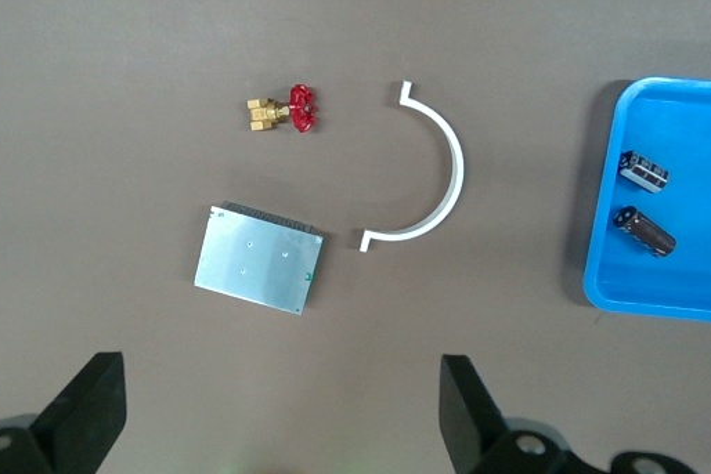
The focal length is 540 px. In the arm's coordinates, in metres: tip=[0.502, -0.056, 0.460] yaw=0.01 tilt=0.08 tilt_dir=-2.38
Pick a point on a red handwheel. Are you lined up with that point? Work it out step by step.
Red handwheel: pixel (303, 107)
Spot straight below the gripper: (330, 177)
Error right in the image ≈ -0.026 m
Error up in the image ≈ 0.081 m
Image right, in the arm's axes = (cos(yaw), sin(yaw)) = (cos(0.01), sin(0.01)) = (1.000, 0.010)
Image up, in the arm's axes = (-sin(yaw), cos(yaw)) = (-0.010, 1.000)
Move = error right · image right + error up · image up = -0.026 · (1.000, 0.010) + 0.081 · (-0.010, 1.000) = (-0.027, 0.081) m
Goal = tip + move = (0.502, -0.056) + (-0.027, 0.081) = (0.475, 0.025) m
Distance to move = √((-0.027)² + 0.081²) = 0.085 m
Lined up (within 0.02 m)? 0.085 ≥ 0.02, so no
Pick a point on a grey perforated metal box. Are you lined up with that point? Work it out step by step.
Grey perforated metal box: pixel (260, 254)
Spot straight below the gripper: (330, 177)
Error right in the image ≈ -0.079 m
Error up in the image ≈ -0.083 m
Image right, in the arm's axes = (cos(yaw), sin(yaw)) = (cos(0.01), sin(0.01)) = (1.000, 0.010)
Image up, in the arm's axes = (-sin(yaw), cos(yaw)) = (-0.010, 1.000)
Move = error right · image right + error up · image up = -0.079 · (1.000, 0.010) + (-0.083) · (-0.010, 1.000) = (-0.078, -0.084) m
Goal = tip + move = (0.502, -0.056) + (-0.078, -0.084) = (0.424, -0.140) m
Distance to move = √((-0.078)² + (-0.084)²) = 0.115 m
Lined up (within 0.02 m)? 0.115 ≥ 0.02, so no
